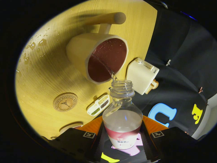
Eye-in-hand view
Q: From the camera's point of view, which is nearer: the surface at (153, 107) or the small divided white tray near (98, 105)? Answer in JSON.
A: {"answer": "small divided white tray near (98, 105)"}
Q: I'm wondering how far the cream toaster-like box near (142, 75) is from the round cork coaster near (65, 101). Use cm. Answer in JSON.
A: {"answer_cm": 36.6}
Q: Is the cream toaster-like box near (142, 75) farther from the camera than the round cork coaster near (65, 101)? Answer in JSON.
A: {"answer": true}
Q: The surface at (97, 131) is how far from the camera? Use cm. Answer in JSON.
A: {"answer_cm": 7.8}
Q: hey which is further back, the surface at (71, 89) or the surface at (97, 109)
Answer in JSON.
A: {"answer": "surface at (97, 109)"}
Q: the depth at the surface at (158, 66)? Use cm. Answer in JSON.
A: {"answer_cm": 83.6}
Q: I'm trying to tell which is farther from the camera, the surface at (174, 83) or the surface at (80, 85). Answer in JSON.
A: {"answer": "surface at (174, 83)"}
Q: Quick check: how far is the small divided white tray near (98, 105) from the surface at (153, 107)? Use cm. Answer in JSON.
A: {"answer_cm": 52.0}
